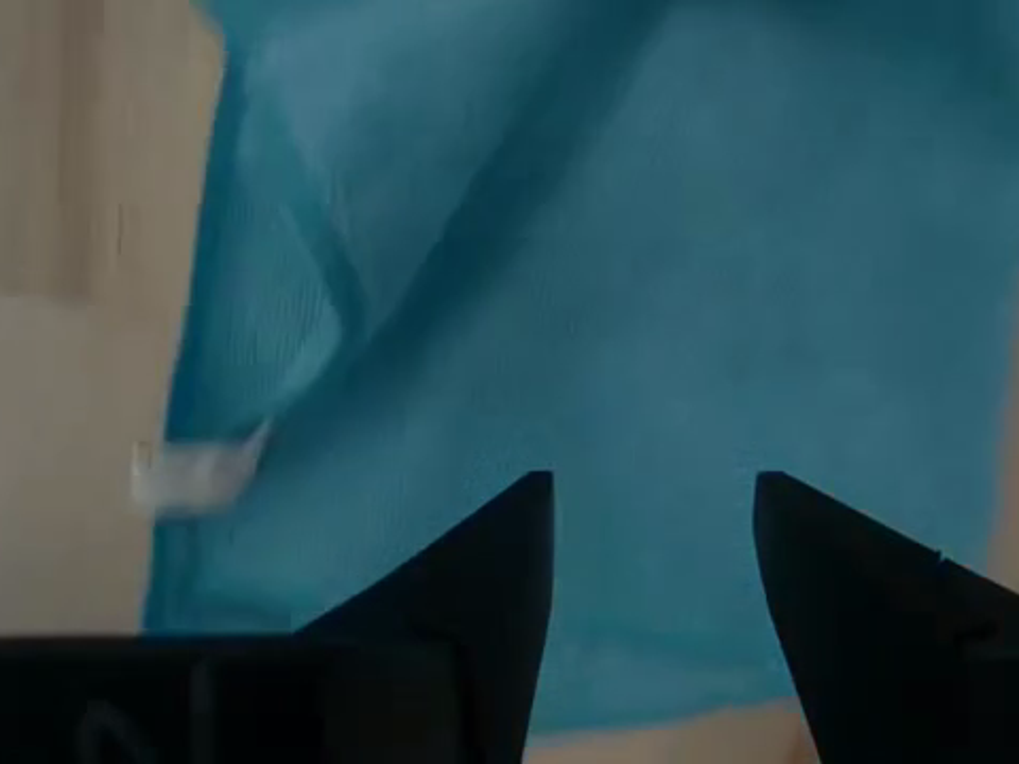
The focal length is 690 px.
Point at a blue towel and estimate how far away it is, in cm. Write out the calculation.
Location: (650, 427)
Endpoints: (179, 367), (1009, 367)
Apparent span = 1009 − 179 = 830 px
Actual span ≈ 19.3 cm
Depth = focal length × actual span ÷ apparent span = 690 × 19.3 ÷ 830 = 16.0 cm
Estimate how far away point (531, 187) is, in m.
0.15
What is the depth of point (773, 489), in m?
0.10
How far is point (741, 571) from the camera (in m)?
0.16
